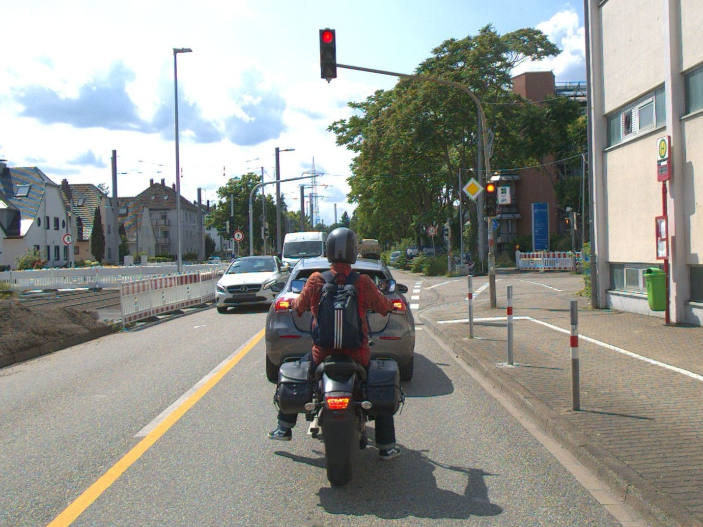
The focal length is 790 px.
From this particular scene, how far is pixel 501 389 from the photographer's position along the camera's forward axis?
351 inches

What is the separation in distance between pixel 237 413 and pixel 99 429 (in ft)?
4.06

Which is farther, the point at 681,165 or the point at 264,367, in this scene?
the point at 681,165

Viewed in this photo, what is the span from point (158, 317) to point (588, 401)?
16.5 m

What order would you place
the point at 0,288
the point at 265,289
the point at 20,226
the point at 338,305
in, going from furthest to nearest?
the point at 20,226
the point at 0,288
the point at 265,289
the point at 338,305

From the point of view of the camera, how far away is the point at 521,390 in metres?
8.26

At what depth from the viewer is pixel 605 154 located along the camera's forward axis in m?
18.1

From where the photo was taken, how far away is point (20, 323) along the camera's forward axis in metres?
13.9

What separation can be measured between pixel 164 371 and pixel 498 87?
4585 centimetres

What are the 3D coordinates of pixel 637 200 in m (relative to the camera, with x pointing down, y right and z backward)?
(-1.25, 5.91, -16.15)

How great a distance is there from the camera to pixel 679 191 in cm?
1387

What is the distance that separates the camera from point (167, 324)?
19469 mm

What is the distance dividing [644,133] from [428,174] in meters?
59.3

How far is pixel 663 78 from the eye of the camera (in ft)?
47.6

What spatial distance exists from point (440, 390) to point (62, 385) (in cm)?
467

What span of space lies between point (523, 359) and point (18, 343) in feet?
26.7

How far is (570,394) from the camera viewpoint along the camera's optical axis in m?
7.78

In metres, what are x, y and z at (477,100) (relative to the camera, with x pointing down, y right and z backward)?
(-9.99, 8.15, -50.71)

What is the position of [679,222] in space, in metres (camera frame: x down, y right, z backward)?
(-0.68, 5.82, -13.86)

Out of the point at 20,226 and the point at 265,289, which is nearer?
the point at 265,289

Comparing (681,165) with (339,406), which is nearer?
(339,406)

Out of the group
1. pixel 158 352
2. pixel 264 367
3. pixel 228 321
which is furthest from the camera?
pixel 228 321

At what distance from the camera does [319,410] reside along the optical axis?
5.02m
